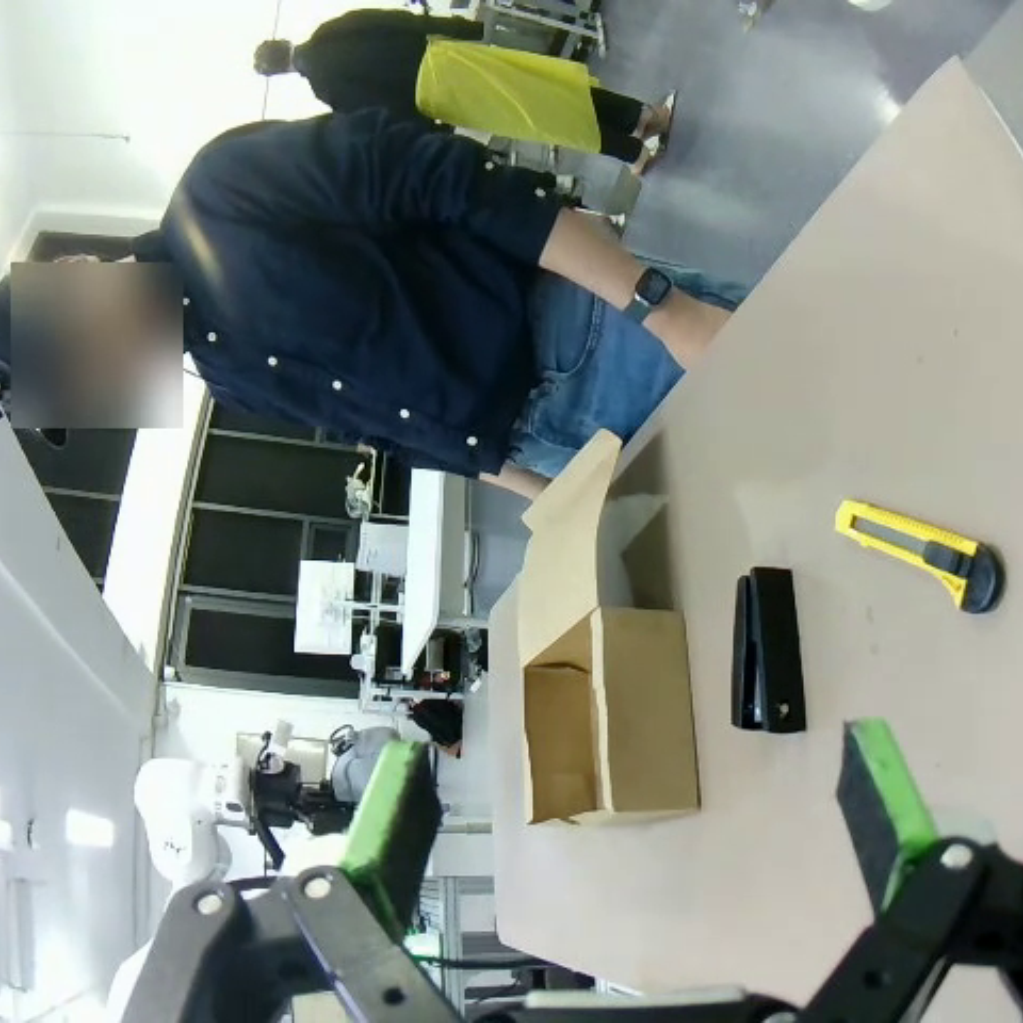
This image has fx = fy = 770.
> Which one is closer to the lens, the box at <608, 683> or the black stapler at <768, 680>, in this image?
black stapler
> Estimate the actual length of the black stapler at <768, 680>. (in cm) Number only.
11.8
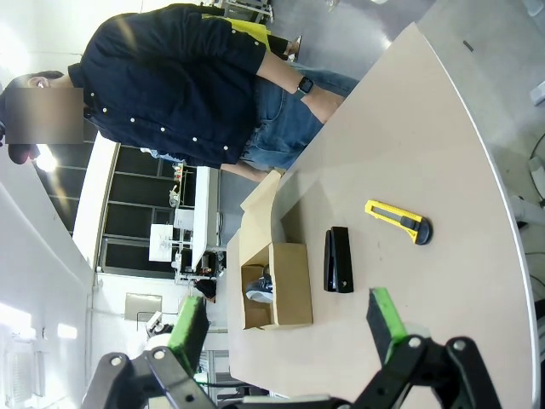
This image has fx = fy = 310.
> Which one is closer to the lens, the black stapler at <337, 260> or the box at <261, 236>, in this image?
black stapler
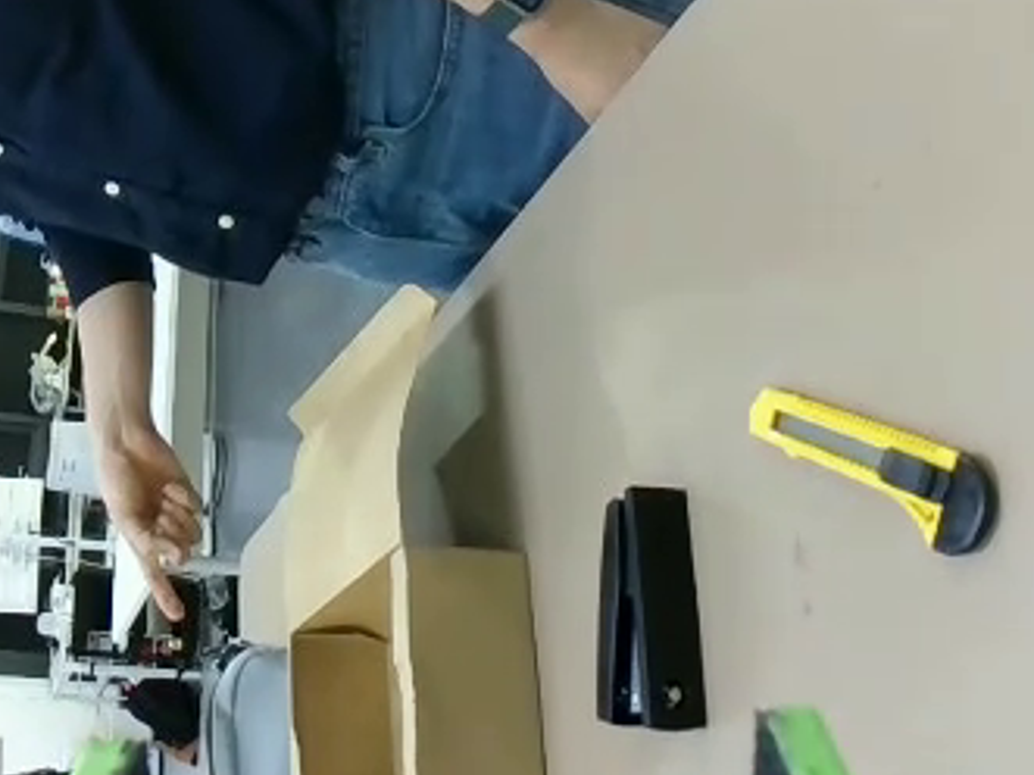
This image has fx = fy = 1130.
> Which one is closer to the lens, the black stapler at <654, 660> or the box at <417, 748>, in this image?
black stapler
